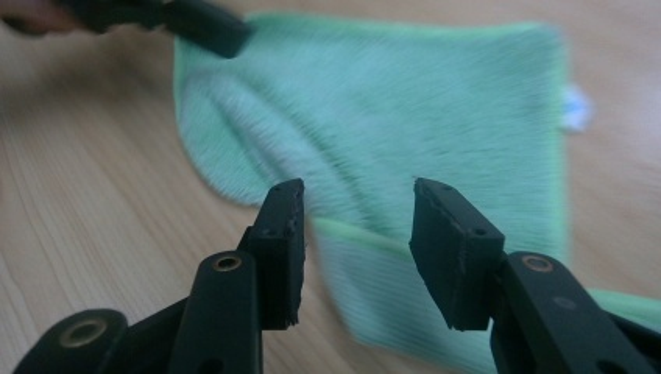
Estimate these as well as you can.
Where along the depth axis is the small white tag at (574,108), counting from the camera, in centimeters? Looks like 19.4 cm.
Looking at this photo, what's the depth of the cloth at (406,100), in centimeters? 20.5 cm or so.
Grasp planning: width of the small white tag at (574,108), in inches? Looks like 0.6 in.
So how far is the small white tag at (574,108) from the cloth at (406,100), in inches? Somewhere around 3.8 in.
